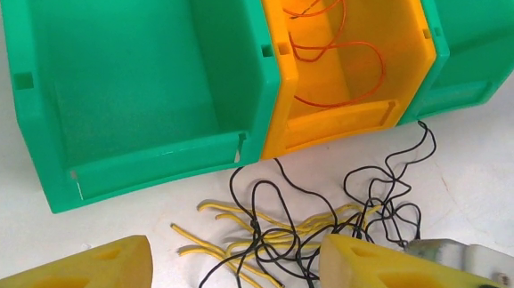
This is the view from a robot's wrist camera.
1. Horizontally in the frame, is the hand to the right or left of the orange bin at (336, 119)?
left
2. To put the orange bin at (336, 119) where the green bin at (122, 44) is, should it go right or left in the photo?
left
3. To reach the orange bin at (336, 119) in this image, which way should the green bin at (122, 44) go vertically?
down
